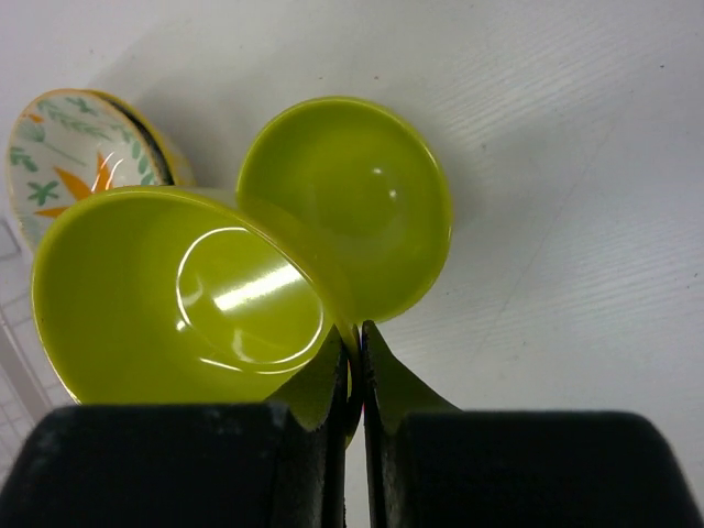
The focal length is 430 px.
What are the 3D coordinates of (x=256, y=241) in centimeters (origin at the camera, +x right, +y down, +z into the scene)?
(-4.0, -1.1, 16.6)

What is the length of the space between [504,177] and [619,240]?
2.65 inches

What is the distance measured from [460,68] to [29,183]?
266mm

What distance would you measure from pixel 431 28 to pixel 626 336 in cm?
19.5

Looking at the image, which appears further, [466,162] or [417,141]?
[466,162]

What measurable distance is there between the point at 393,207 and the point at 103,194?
0.465ft

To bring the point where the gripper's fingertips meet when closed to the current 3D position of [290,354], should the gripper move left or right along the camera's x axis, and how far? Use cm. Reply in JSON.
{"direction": "left", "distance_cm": 2.8}

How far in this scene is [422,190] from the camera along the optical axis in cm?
21.2

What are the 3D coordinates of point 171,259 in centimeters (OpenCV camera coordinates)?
(-7.5, -0.5, 17.0)

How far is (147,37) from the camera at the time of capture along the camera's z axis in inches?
10.83

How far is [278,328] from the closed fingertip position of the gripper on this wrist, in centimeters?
4.5

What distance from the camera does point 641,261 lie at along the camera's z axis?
0.221 m

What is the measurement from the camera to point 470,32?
0.715ft

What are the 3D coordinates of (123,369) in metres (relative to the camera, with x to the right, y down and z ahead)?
(-0.092, 0.038, 0.166)

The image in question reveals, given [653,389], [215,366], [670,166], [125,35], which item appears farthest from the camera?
[125,35]

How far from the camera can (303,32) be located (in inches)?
9.59

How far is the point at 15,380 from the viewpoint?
0.420 meters

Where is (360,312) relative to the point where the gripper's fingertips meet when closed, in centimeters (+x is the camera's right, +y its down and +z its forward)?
(0.1, 0.3, 7.0)

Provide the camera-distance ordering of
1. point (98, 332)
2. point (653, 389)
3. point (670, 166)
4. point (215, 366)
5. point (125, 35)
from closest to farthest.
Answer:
point (98, 332) → point (215, 366) → point (670, 166) → point (653, 389) → point (125, 35)

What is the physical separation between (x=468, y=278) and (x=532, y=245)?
4.0 centimetres

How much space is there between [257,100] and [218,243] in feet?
0.435

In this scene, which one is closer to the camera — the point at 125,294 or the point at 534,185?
the point at 125,294

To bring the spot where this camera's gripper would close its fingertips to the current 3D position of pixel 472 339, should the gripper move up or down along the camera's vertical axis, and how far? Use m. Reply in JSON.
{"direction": "down", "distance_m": 0.024}

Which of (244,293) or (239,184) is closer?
(244,293)

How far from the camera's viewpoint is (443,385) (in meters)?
0.276

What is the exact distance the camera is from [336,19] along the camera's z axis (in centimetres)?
23.6

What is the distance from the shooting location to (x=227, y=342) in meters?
0.184
